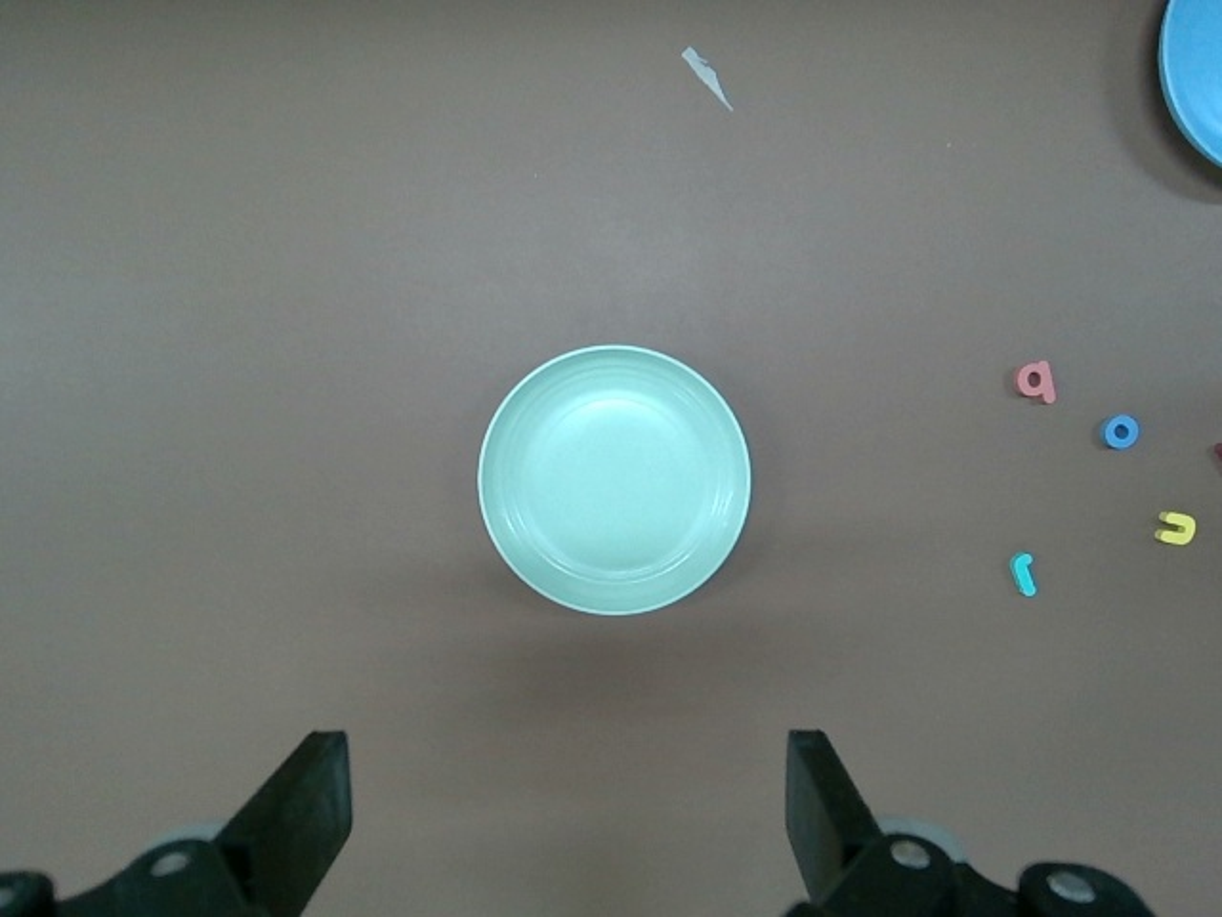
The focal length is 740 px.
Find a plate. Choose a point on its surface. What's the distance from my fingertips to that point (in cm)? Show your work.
Where the fingertips would meet: at (570, 746), depth ≈ 16.4 cm
Plate: at (613, 457), depth ≈ 55.3 cm
Forward = object depth - fingertip depth = 55.3 - 16.4 = 38.9 cm
Right of the fingertips ≈ 0.8 cm
Down from the fingertips ≈ -6.9 cm
Total distance = sqrt(forward^2 + right^2 + down^2) = sqrt(38.9^2 + 0.8^2 + (-6.9)^2) = 39.5 cm
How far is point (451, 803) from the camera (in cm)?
59.0
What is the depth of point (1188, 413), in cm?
55.2
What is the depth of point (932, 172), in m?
0.534
